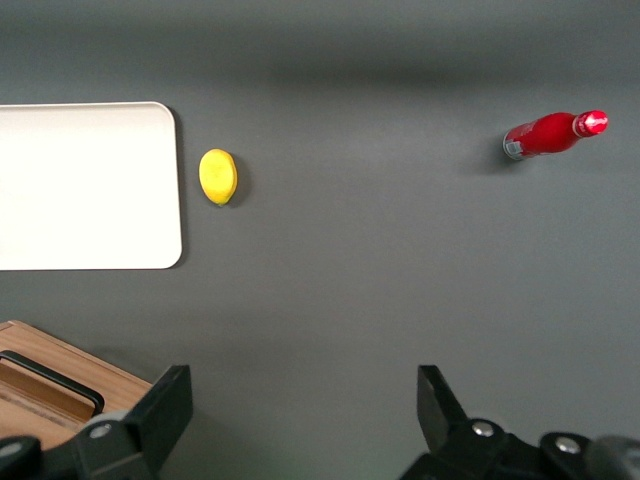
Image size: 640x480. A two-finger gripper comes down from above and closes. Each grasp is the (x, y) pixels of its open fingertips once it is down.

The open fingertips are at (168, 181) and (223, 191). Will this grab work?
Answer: No

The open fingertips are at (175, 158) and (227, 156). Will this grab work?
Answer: No

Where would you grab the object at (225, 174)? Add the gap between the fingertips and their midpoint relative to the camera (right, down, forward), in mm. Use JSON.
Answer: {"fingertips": [[195, 178], [247, 176]], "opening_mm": 84, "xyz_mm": [-166, -101, 618]}

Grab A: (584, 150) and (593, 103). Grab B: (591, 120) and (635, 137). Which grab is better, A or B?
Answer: A

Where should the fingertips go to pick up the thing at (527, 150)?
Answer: [[570, 157], [575, 94]]

